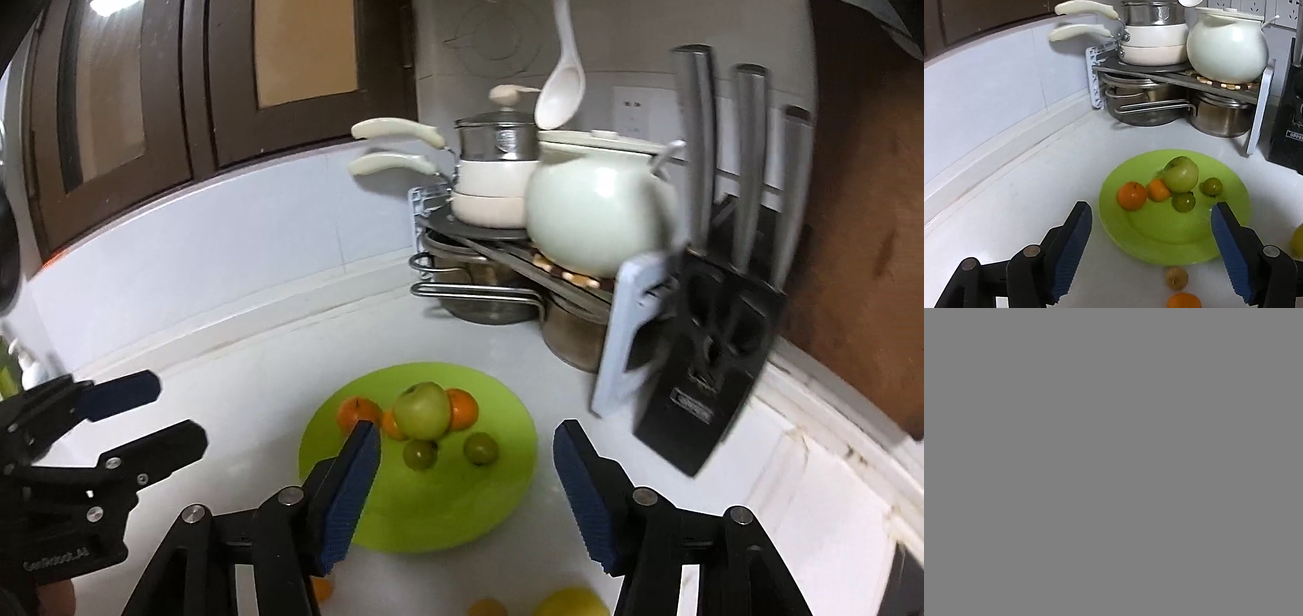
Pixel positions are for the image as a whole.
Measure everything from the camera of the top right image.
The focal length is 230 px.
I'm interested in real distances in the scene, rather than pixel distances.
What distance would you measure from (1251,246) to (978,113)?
0.465 meters

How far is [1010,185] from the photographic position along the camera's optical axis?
410 millimetres

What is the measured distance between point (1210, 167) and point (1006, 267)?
35.7 cm

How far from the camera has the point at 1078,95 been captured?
57.6 cm

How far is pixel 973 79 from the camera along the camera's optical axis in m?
0.361

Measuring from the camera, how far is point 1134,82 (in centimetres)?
45.0

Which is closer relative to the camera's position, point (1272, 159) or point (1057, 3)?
point (1272, 159)

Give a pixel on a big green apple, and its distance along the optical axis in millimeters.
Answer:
(1182, 174), 298 millimeters

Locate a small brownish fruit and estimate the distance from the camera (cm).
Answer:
(1177, 278), 22.2 cm

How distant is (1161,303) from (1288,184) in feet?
0.972

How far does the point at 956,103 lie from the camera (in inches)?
13.78

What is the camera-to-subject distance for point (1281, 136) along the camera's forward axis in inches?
13.29

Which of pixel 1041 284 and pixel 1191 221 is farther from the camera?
pixel 1191 221

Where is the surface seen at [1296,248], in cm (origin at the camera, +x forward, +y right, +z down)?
(20.9, 22.5, 12.5)

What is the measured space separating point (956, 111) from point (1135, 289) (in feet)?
1.336

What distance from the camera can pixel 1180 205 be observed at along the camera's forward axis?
12.15 inches

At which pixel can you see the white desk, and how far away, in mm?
(1003, 211), 359 mm

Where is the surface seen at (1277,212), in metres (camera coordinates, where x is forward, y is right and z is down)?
(0.284, 0.246, 0.093)

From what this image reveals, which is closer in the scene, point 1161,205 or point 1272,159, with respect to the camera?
point 1161,205

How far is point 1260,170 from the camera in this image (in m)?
0.361
